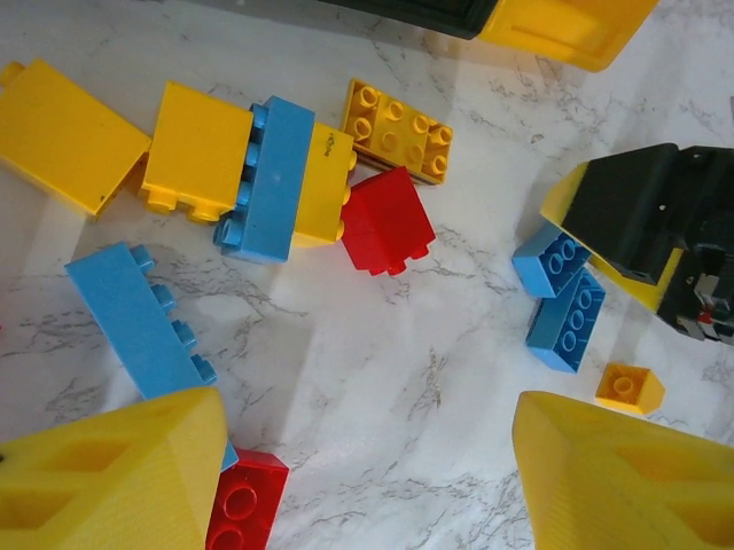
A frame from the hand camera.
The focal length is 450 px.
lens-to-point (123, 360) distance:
147 mm
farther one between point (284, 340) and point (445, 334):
point (445, 334)
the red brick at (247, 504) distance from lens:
178 mm
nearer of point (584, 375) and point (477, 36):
point (477, 36)
